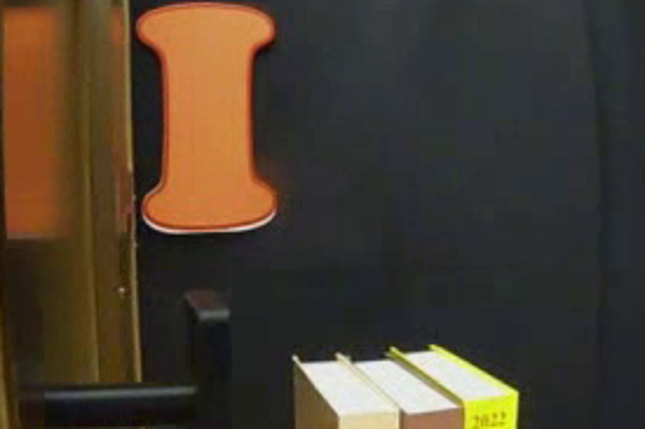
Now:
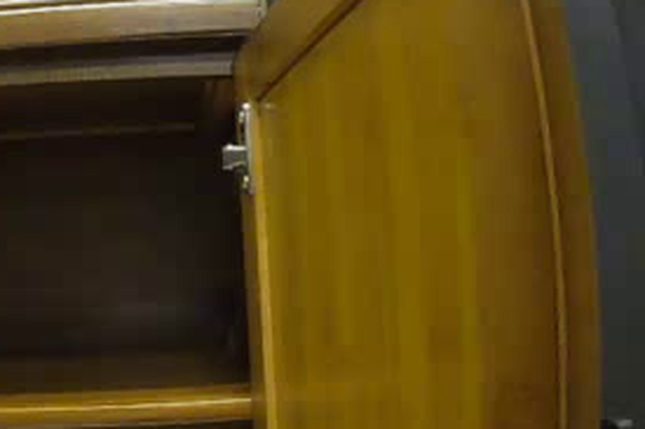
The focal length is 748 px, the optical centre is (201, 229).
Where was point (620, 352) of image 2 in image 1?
[561, 279]
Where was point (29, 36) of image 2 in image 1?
out of view
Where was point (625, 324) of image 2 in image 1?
[567, 249]
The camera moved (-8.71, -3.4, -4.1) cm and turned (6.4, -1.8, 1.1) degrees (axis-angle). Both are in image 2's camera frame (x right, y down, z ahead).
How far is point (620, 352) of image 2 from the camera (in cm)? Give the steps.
In image 1: (561, 279)
Lens distortion: too large to triangulate
Depth by eye: about 101.5 cm
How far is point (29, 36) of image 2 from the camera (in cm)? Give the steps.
In image 1: out of view, so can't triangulate
Depth by eye: about 41.5 cm
